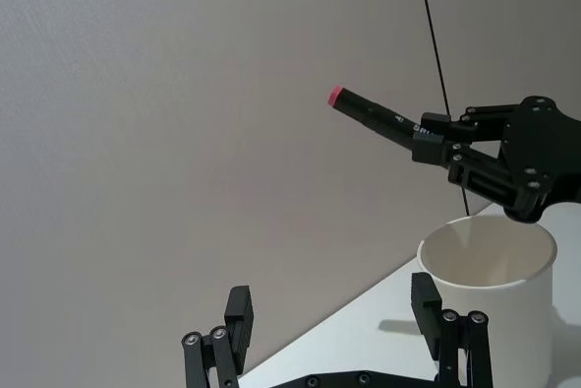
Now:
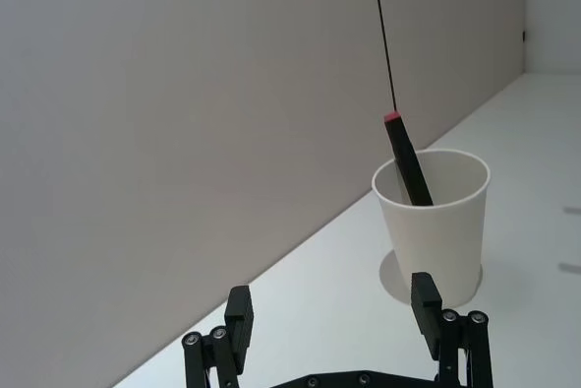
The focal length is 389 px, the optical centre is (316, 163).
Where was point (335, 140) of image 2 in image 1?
[391, 196]
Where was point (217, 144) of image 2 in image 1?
[265, 203]
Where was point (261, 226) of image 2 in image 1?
[309, 287]
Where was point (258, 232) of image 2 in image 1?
[306, 293]
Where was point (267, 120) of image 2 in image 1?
[317, 178]
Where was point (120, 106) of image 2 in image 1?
[172, 169]
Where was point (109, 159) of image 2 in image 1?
[160, 219]
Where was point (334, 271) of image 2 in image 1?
[385, 342]
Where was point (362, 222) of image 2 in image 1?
hidden
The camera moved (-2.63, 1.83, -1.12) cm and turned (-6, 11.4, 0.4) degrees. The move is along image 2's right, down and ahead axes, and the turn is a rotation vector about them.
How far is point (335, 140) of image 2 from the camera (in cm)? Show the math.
In image 1: (391, 196)
Lens distortion: small
Corrected for the turn = (391, 196) rotated by (6, -11.4, -0.4) degrees = (313, 155)
Disparity in x = 313 − 335 = -22 px
Pixels from centre = 313 − 316 = -3 px
Depth = (focal length × move right − pixels from centre × move ahead) ÷ disparity = (389 × (-2.63) − (-3) × (-1.12)) ÷ (-22) = (-1023.07 − 3.36) ÷ (-22) = -1026.43 ÷ (-22) = 46.7 cm
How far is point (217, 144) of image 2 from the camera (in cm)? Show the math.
In image 1: (265, 203)
Lens distortion: small
Corrected for the turn = (265, 203) rotated by (6, -11.4, -0.4) degrees = (184, 164)
Disparity in x = 184 − 217 = -33 px
Pixels from centre = 184 − 316 = -132 px
Depth = (focal length × move right − pixels from centre × move ahead) ÷ disparity = (389 × (-2.63) − (-132) × (-1.12)) ÷ (-33) = (-1023.07 − 147.84) ÷ (-33) = -1170.91 ÷ (-33) = 35.5 cm
